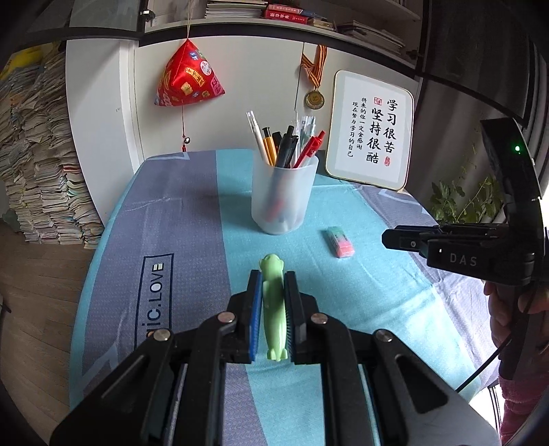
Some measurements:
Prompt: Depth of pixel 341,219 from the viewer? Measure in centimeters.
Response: around 30.8 cm

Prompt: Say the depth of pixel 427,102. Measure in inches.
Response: around 24.5 in

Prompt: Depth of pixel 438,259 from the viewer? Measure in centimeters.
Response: around 10.4 cm

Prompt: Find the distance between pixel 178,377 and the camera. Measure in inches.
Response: around 2.2 in

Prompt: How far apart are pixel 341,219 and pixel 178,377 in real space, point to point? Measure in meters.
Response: around 0.292 m

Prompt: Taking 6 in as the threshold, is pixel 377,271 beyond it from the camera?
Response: yes

